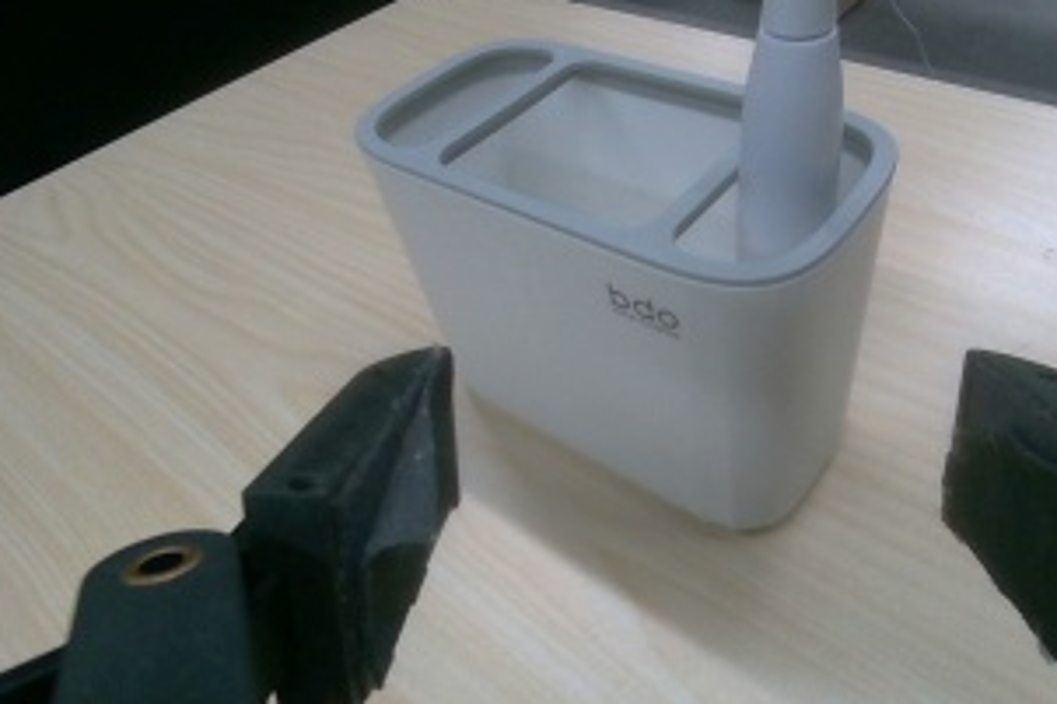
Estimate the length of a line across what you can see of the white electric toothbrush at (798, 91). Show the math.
Physical span: about 2.0 cm
Endpoints: (748, 88), (842, 95)
Span in pixels = sqrt((842 - 748)^2 + (95 - 88)^2) = 94 px
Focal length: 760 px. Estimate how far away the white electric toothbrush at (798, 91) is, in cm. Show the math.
Depth = focal length * physical span / span in pixels = 760 * 2.0 / 94 = 16.2 cm
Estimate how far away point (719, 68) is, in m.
0.470
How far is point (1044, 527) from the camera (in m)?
0.080
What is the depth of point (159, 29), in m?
0.797
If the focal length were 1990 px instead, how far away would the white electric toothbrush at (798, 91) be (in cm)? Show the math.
Depth = focal length * physical span / span in pixels = 1990 * 2.0 / 94 = 42.3 cm
